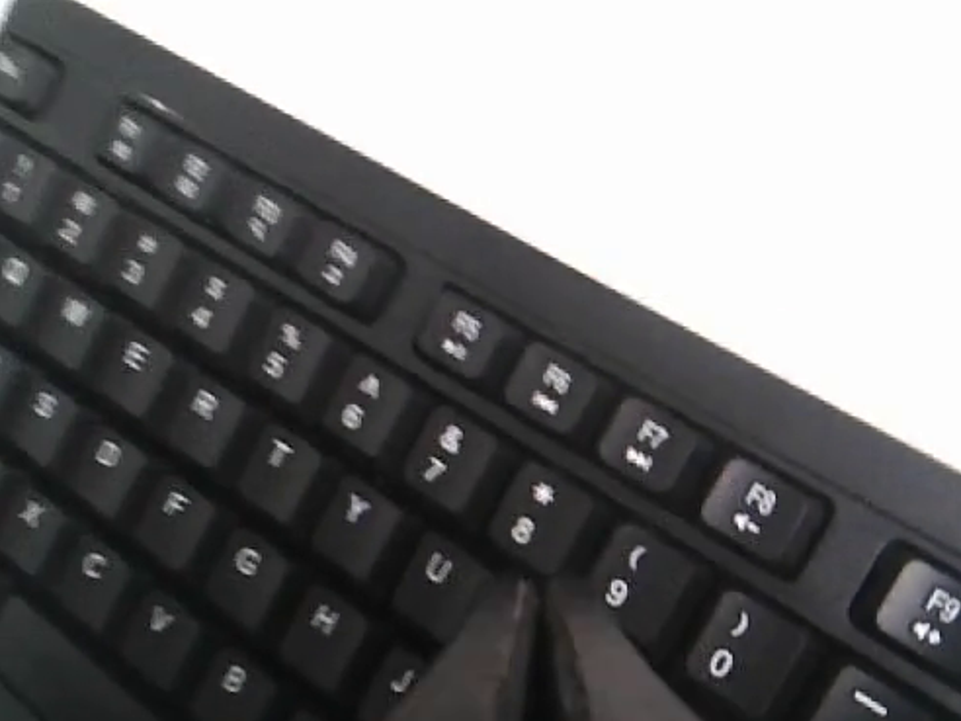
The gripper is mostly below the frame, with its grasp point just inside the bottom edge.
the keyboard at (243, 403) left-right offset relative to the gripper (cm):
left 5
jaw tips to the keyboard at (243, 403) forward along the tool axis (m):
0.07
